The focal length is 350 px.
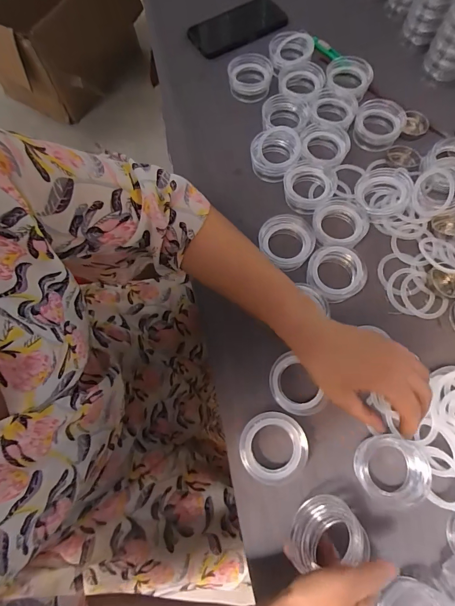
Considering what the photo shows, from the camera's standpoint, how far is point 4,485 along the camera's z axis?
24.5 cm

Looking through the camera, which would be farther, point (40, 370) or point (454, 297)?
point (454, 297)

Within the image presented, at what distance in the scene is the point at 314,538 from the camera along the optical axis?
34.7cm

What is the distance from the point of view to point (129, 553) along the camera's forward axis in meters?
0.426

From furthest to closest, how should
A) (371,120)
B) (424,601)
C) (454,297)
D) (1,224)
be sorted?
(371,120)
(454,297)
(424,601)
(1,224)

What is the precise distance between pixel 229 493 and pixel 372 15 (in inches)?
34.48

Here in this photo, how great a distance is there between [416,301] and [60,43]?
180.1cm

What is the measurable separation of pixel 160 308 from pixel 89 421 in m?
0.230

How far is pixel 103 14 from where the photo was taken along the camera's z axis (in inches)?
55.59

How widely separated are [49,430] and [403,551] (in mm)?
363

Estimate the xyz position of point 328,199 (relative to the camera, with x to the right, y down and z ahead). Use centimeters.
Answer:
(13.1, -13.4, 45.4)

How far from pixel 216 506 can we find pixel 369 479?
0.217m

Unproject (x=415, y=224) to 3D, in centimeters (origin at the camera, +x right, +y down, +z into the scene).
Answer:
(24.7, -10.3, 46.1)

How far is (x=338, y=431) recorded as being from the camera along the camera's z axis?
1.264ft

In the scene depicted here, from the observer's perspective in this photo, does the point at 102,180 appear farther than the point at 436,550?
No

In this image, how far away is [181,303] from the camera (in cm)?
57.6

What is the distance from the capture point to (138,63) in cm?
157.4

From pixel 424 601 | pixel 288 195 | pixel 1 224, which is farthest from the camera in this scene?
pixel 288 195

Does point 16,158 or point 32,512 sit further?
point 32,512

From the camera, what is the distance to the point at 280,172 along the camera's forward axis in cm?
48.9

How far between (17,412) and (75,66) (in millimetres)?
1813

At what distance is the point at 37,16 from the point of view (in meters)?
1.386

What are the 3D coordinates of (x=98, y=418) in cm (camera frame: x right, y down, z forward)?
(-13.8, 12.3, 37.5)
